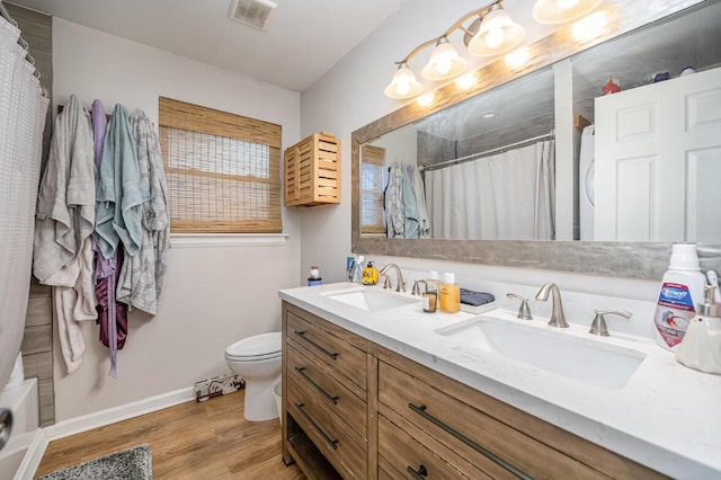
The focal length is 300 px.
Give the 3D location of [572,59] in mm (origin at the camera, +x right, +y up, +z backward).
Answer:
(704, 599, -986)

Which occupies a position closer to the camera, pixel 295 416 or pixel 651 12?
pixel 651 12

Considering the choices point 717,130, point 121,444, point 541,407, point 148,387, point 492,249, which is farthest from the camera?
point 148,387

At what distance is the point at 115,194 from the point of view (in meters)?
1.79

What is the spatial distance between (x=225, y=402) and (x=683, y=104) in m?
2.73

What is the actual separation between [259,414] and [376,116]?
202cm

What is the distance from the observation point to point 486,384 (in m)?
0.61

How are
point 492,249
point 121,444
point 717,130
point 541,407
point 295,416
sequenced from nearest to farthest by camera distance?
point 541,407 < point 717,130 < point 492,249 < point 295,416 < point 121,444

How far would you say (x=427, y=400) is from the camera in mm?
753

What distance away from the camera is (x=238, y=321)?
238 centimetres

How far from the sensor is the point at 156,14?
1.71 m

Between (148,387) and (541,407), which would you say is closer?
(541,407)

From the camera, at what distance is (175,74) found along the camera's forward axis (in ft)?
6.95

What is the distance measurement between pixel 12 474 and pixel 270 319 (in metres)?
1.49

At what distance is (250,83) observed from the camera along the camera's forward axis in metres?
2.41

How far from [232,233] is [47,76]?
4.44 feet

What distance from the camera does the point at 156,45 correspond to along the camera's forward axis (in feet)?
6.61

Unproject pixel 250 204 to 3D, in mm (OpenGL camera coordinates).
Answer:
(-896, 290, -2428)

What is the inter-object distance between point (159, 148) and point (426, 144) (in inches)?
68.9

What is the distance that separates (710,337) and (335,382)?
101 cm

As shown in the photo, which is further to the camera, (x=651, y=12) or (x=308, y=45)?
(x=308, y=45)

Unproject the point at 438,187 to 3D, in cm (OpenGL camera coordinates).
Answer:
(38, 26, -145)

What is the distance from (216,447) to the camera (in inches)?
66.0
